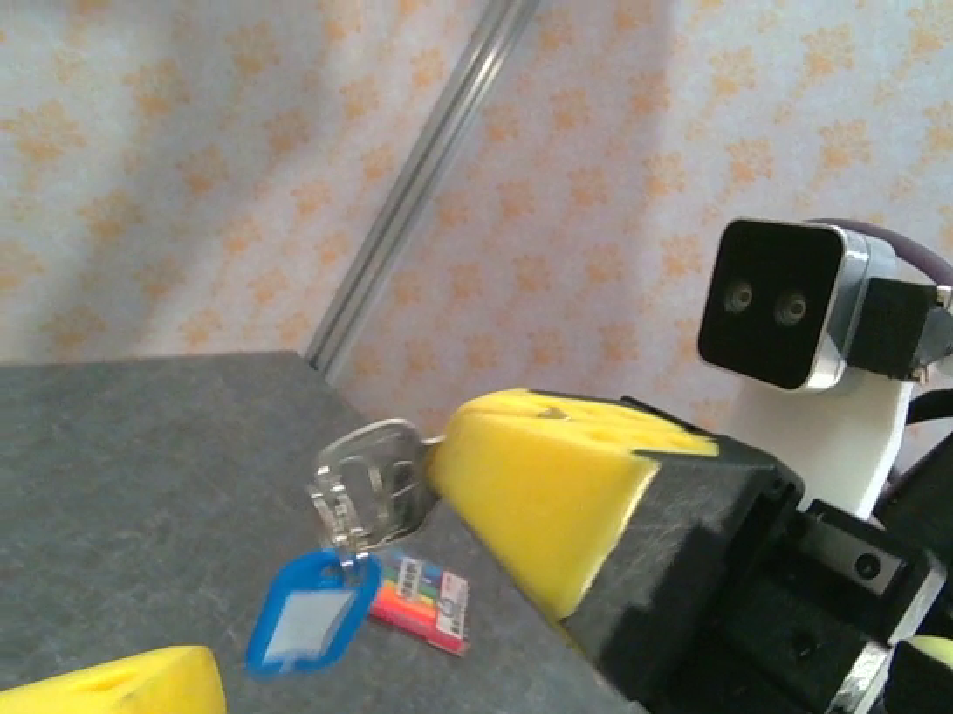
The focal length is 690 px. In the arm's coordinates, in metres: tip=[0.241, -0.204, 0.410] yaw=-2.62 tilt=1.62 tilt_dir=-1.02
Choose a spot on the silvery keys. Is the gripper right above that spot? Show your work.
Silvery keys: pixel (370, 482)
Where the gripper would land: below the picture
Error right in the picture ≈ -0.034 m
Error up in the picture ≈ 0.037 m
Picture right, in the arm's axes = (cos(yaw), sin(yaw)) = (cos(-2.62), sin(-2.62)) = (-0.867, -0.498)
Picture up, in the arm's axes = (-sin(yaw), cos(yaw)) = (0.498, -0.867)
Move = error right * picture right + error up * picture up = -0.034 * (-0.867, -0.498) + 0.037 * (0.498, -0.867) = (0.048, -0.015) m
New position = tip + move = (0.241, -0.204) + (0.048, -0.015) = (0.289, -0.219) m
Length of the move = sqrt(0.048^2 + (-0.015)^2) = 0.050 m
Lined up (within 0.02 m)? 0.050 >= 0.02, so no
